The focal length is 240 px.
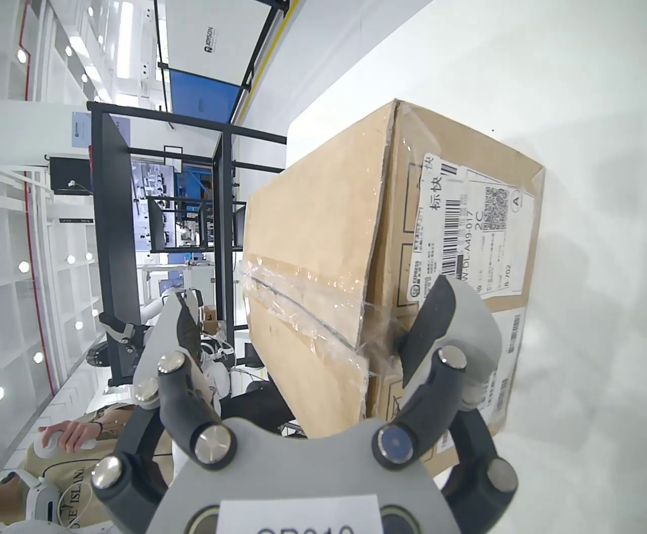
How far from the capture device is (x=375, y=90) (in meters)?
0.352

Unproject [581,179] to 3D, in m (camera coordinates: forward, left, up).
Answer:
(0.160, -0.190, 0.064)

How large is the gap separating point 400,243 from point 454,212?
46 mm

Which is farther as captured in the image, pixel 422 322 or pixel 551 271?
pixel 551 271

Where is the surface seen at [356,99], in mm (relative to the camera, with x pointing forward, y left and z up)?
(395, -64, 277)

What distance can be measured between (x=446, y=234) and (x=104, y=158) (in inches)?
33.09

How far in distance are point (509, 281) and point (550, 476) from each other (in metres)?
0.167

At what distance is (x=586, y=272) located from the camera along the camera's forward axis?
0.163 m

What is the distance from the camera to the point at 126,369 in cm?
70.1

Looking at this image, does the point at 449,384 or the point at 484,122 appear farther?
the point at 484,122

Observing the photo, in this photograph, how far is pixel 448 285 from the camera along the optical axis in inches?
3.43

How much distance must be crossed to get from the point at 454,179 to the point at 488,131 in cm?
14.0

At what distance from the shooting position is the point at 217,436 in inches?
2.42

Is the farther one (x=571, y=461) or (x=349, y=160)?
(x=571, y=461)

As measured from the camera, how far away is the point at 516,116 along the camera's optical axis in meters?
0.193

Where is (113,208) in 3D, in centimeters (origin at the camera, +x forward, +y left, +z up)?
(68.6, 58.9, 17.1)

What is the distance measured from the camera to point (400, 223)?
0.403 ft

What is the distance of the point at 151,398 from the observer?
0.230 ft

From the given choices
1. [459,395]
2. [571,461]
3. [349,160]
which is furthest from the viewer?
[571,461]

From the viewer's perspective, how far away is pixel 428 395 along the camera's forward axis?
6.6 centimetres

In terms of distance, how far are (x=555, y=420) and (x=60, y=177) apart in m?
4.170

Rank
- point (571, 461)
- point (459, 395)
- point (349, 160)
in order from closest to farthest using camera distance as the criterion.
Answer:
point (459, 395) → point (349, 160) → point (571, 461)

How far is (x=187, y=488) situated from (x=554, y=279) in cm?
25.5
